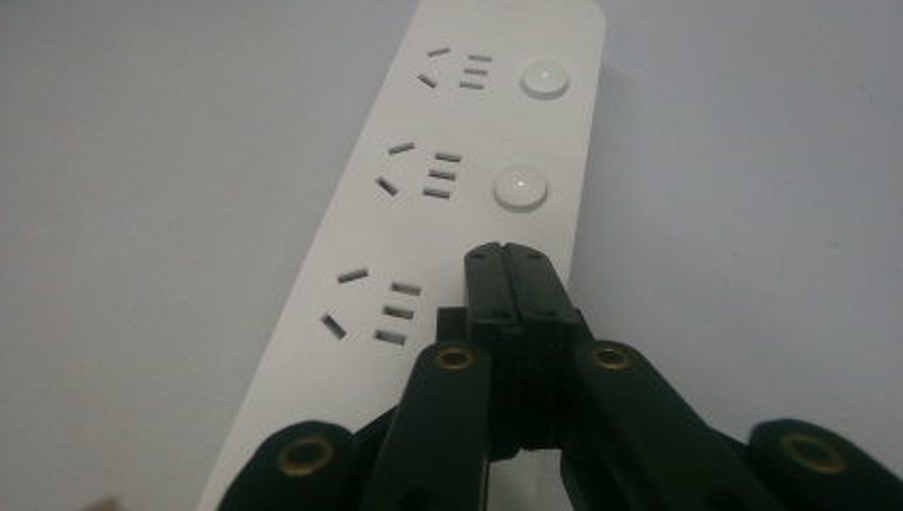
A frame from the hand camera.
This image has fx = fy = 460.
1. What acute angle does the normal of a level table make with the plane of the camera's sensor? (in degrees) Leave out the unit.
61
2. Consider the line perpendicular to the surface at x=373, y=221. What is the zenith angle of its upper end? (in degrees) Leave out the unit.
0
